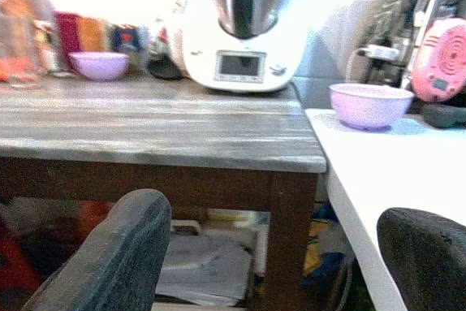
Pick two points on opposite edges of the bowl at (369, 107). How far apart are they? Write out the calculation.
True size: about 12.6 cm
Opposite edges: (331, 104), (407, 110)
Size in the image = sqrt((407 - 331)^2 + (110 - 104)^2) = 76 px
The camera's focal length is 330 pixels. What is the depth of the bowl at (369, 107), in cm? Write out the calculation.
Distance from the camera = focal length * true size / size in the image = 330 * 12.6 / 76 = 54.7 cm
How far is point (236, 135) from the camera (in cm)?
49.8
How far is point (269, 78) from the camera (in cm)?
74.1
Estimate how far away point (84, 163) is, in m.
0.435
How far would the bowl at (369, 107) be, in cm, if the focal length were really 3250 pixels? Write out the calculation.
Distance from the camera = focal length * true size / size in the image = 3250 * 12.6 / 76 = 538.8 cm
